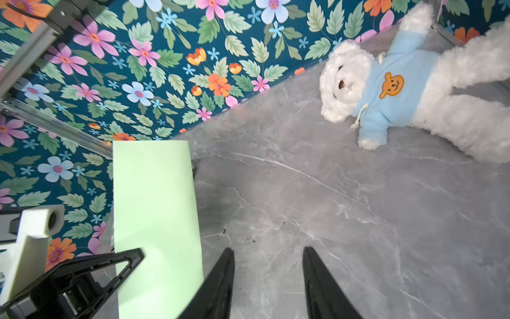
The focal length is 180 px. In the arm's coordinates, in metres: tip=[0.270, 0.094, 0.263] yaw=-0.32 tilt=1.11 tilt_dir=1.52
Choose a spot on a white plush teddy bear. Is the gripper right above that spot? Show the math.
White plush teddy bear: pixel (394, 90)
Going straight down, the gripper lands at: (339, 273)
Offset right in the picture ≈ 0.148 m
Offset up in the picture ≈ 0.239 m
Picture right, in the arm's axes = (cos(yaw), sin(yaw)) = (cos(-0.32), sin(-0.32)) = (0.949, -0.315)
Picture up, in the arm's axes = (-sin(yaw), cos(yaw)) = (0.315, 0.949)
Move = offset right * picture right + offset up * picture up = 0.148 * (0.949, -0.315) + 0.239 * (0.315, 0.949) = (0.216, 0.180) m
Target = tip + move = (0.270, 0.094) + (0.216, 0.180) = (0.486, 0.274) m
Distance to move = sqrt(0.216^2 + 0.180^2) = 0.281 m
Lined up (within 0.02 m)? 0.281 >= 0.02, so no
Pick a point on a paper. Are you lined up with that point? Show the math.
Paper: pixel (156, 217)
Going straight down, the gripper lands at: (339, 273)
Offset right in the picture ≈ -0.189 m
Offset up in the picture ≈ 0.054 m
Picture right, in the arm's axes = (cos(yaw), sin(yaw)) = (cos(-0.32), sin(-0.32)) = (0.949, -0.315)
Picture up, in the arm's axes = (-sin(yaw), cos(yaw)) = (0.315, 0.949)
Move = offset right * picture right + offset up * picture up = -0.189 * (0.949, -0.315) + 0.054 * (0.315, 0.949) = (-0.162, 0.111) m
Target = tip + move = (0.270, 0.094) + (-0.162, 0.111) = (0.108, 0.205) m
Distance to move = sqrt((-0.162)^2 + 0.111^2) = 0.196 m
Lined up (within 0.02 m)? 0.196 >= 0.02, so no
